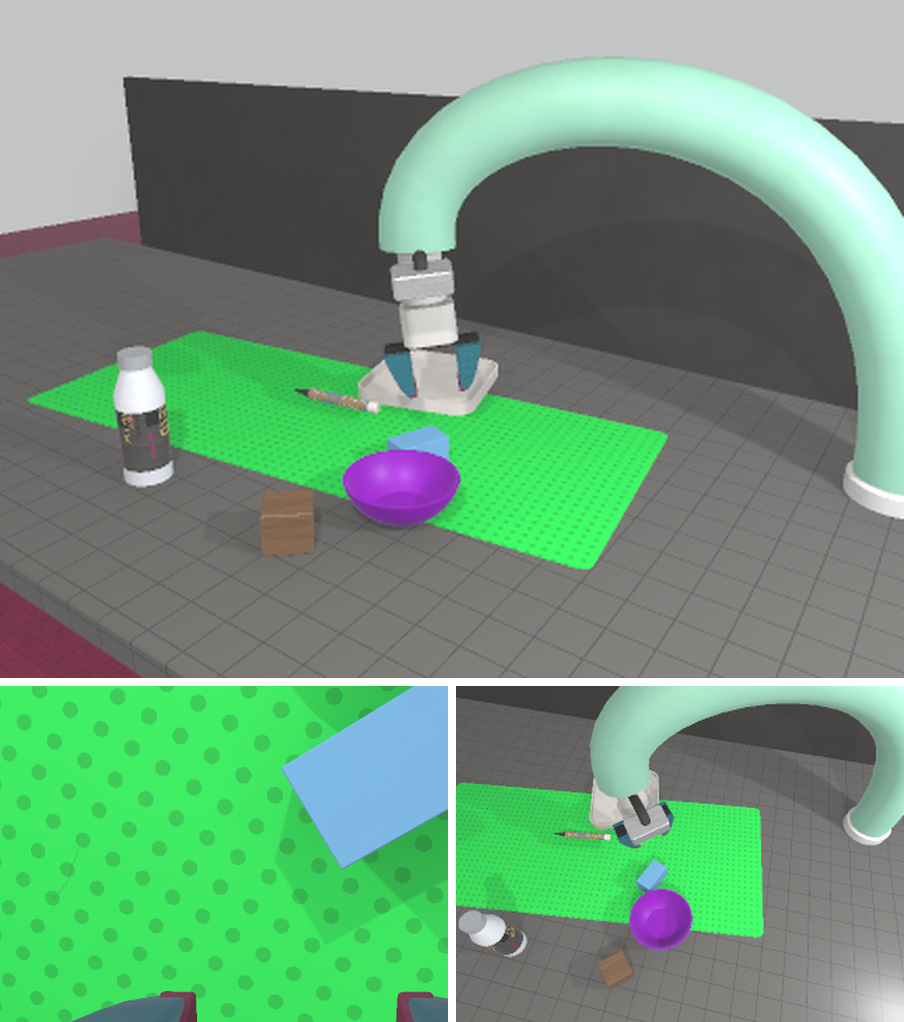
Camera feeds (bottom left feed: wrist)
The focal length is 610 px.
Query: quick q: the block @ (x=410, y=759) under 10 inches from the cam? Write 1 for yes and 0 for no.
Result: 1
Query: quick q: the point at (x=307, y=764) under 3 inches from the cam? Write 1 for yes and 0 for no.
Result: 0
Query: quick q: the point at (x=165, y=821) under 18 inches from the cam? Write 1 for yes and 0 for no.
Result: 1
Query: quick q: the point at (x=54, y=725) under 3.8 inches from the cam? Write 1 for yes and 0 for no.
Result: 0
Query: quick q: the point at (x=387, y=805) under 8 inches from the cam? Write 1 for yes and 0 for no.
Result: 1
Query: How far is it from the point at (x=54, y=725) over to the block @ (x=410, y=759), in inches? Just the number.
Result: 4.5
